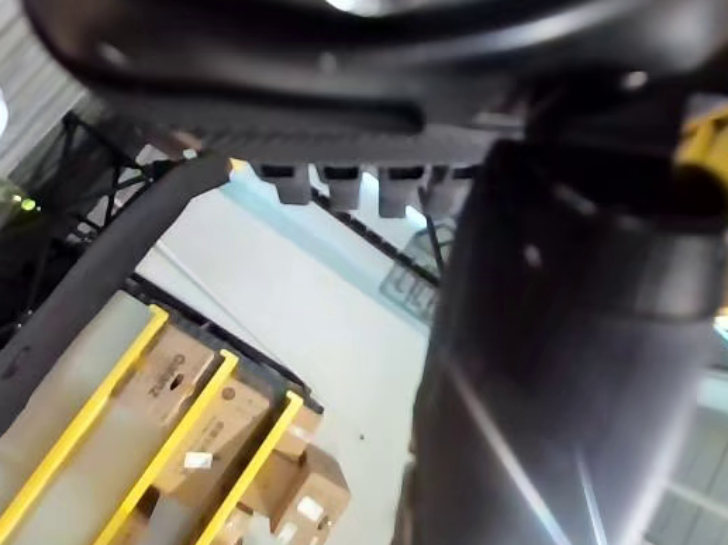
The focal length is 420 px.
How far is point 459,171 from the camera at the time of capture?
3.34 inches

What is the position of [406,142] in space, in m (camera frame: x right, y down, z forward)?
(0.006, -0.018, 0.060)

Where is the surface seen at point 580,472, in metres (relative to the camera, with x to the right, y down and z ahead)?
(0.026, 0.024, 0.051)

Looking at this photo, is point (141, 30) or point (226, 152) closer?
point (141, 30)

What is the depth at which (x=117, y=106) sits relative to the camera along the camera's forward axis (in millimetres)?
54

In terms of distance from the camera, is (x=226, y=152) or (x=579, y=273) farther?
(x=226, y=152)

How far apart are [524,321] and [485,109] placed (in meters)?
0.026

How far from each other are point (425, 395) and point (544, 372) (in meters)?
0.020

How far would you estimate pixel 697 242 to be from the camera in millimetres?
42

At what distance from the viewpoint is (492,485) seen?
0.184 feet

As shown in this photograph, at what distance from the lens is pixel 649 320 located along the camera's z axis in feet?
0.147

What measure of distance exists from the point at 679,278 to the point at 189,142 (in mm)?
63

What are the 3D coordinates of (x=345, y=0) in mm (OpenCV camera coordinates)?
(-2, -28, 44)

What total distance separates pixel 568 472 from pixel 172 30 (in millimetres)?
68

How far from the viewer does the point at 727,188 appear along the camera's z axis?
0.047 meters

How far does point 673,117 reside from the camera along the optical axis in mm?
49

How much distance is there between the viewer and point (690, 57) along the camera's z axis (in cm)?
4.7

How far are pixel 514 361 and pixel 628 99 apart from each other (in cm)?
3.3

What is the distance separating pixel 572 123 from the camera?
50 mm
